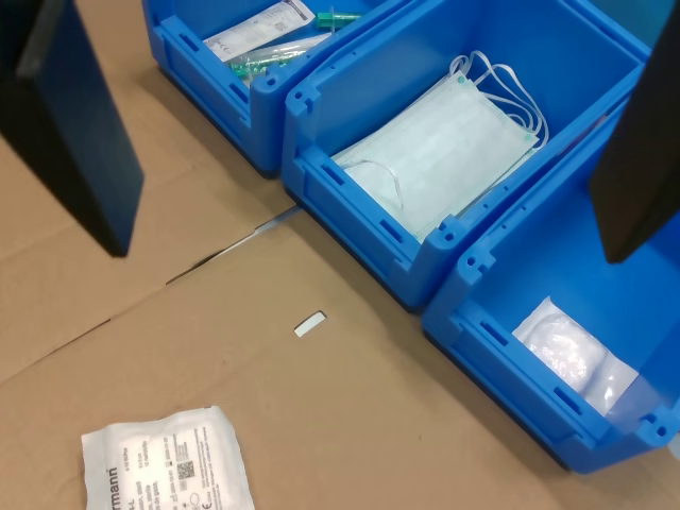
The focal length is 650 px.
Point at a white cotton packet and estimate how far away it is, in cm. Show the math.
Pixel: (175, 462)
Edge pixels: (85, 470), (240, 457)
Apparent size = sqrt((240 - 85)^2 + (470 - 457)^2) = 156 px
Actual size: about 8.1 cm
Depth = focal length * actual size / apparent size = 650 * 8.1 / 156 = 33.8 cm
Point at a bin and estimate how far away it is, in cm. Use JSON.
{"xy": [579, 64], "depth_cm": 52.0}
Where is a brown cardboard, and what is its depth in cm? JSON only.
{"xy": [353, 414], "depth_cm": 43.1}
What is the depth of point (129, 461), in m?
0.352
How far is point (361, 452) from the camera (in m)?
0.419
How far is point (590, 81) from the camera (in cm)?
52.2
